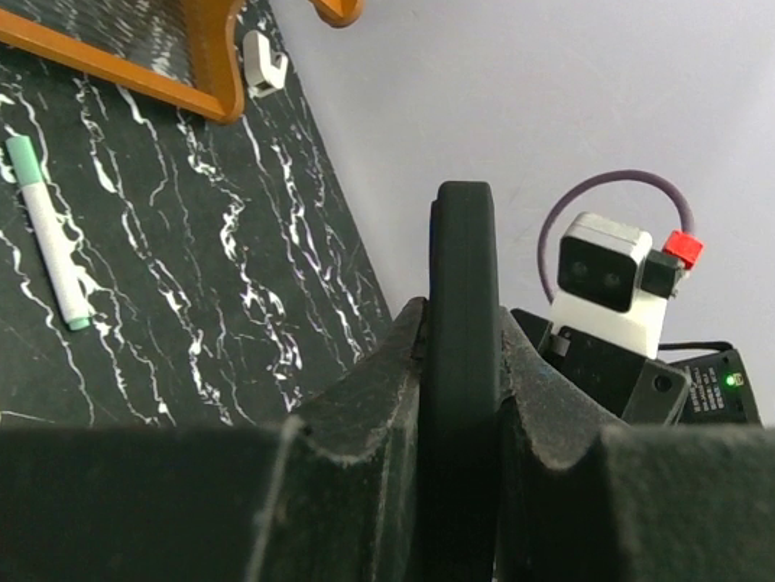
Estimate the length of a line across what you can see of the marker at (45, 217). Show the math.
Actual size ~ 12.2 cm
Edges: (19, 136), (82, 327)
Size in the image = sqrt((82 - 19)**2 + (327 - 136)**2) = 201 px
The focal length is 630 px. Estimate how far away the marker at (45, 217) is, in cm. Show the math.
Depth = focal length * actual size / size in the image = 630 * 12.2 / 201 = 38.2 cm
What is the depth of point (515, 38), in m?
0.724
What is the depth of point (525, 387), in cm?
9.4
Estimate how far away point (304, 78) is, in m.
0.766
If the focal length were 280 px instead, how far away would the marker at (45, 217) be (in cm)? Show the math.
Depth = focal length * actual size / size in the image = 280 * 12.2 / 201 = 17.0 cm
